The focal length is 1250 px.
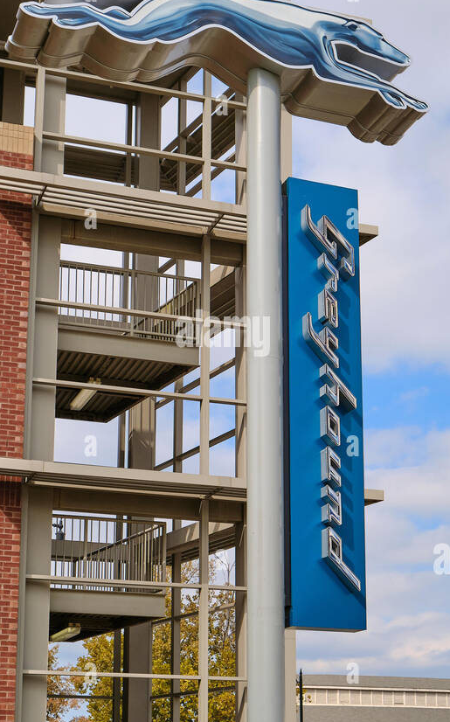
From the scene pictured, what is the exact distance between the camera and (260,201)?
12.5 metres

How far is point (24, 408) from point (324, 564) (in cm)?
595

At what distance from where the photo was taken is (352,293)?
60.4 ft

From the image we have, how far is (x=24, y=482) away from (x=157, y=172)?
7.61 meters

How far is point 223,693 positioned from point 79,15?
36.5 metres

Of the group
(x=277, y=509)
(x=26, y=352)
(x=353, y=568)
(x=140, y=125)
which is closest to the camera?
(x=277, y=509)

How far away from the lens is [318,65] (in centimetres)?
1318

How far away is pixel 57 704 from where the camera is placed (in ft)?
166

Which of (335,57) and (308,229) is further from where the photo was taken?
(308,229)

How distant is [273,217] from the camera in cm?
1243

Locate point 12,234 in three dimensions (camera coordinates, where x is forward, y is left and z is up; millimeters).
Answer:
(19547, 3324, 1976)

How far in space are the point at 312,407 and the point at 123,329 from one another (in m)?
6.17

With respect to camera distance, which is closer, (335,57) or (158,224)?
(335,57)

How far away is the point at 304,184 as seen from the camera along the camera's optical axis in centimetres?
1842

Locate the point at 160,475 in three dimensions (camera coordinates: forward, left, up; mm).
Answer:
(19262, 999, -1776)

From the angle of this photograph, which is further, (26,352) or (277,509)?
(26,352)

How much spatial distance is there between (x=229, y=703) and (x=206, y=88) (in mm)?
29135

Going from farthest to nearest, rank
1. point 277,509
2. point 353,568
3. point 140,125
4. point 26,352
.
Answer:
1. point 140,125
2. point 26,352
3. point 353,568
4. point 277,509

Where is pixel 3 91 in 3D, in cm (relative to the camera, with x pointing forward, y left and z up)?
(2355, 418, 508)

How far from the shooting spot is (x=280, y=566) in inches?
451

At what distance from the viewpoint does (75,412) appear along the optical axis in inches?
994

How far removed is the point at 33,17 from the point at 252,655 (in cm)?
659

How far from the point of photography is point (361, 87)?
13.6 m
